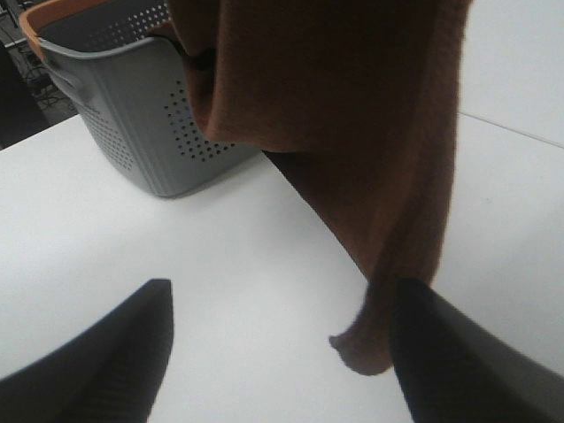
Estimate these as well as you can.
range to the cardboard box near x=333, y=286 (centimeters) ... no cardboard box in this image
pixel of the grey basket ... x=132, y=132
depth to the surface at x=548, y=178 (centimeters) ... 40.6
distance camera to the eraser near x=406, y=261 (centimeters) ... no eraser in this image
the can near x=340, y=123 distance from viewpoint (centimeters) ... not in the image
